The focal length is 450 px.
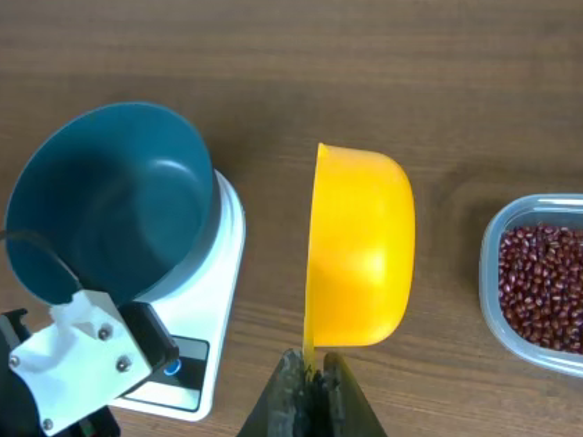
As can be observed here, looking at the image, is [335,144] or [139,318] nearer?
[139,318]

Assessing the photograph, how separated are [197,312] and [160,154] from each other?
14.5 cm

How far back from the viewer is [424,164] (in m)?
0.417

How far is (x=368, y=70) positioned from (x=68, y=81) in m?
0.353

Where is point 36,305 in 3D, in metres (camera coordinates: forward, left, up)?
(0.444, 0.242, -0.083)

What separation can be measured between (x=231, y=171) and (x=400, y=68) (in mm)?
205

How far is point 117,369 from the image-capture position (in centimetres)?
23.3

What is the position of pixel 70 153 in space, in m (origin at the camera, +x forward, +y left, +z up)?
(0.390, 0.187, 0.055)

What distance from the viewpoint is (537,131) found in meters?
0.406

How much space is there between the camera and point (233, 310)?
15.87 inches

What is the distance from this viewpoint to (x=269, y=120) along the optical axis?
0.468 m

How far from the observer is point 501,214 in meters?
0.308

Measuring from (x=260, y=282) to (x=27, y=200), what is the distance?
0.201m

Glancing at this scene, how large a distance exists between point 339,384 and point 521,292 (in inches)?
11.42

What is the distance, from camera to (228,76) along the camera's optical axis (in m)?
0.500

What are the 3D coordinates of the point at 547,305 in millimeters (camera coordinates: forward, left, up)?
(311, -183, -63)

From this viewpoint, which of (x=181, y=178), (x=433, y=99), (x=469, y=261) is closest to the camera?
(x=469, y=261)

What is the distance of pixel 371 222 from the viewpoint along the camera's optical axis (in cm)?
10.0

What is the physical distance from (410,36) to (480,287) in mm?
297

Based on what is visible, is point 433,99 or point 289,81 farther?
point 289,81

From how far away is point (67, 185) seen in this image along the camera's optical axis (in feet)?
1.309

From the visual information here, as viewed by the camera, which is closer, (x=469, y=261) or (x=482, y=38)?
(x=469, y=261)

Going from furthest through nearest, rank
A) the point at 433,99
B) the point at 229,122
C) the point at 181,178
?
the point at 229,122 > the point at 433,99 > the point at 181,178
